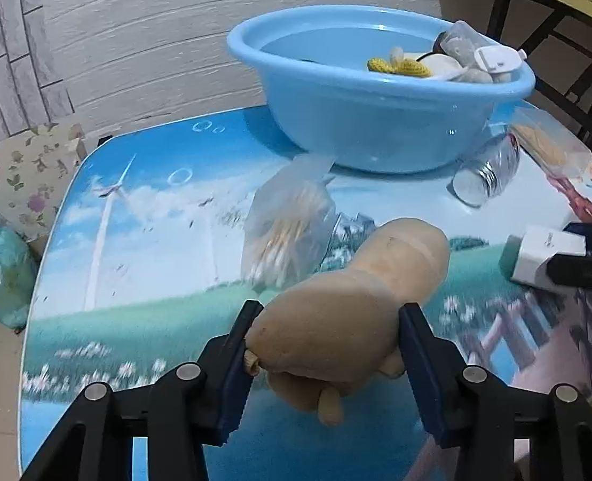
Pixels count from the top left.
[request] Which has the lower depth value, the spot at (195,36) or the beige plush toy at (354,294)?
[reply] the beige plush toy at (354,294)
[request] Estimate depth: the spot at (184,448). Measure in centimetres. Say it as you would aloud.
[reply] five centimetres
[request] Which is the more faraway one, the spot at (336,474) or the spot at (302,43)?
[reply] the spot at (302,43)
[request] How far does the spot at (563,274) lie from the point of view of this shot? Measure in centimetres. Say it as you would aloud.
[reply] thirteen centimetres
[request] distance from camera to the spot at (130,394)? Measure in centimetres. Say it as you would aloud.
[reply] seven centimetres
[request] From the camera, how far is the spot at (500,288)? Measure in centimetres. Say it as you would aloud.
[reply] seventeen centimetres
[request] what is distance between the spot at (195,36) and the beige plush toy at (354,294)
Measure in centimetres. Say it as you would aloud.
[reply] sixty-nine centimetres
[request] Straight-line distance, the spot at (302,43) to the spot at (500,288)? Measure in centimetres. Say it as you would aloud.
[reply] twenty-nine centimetres
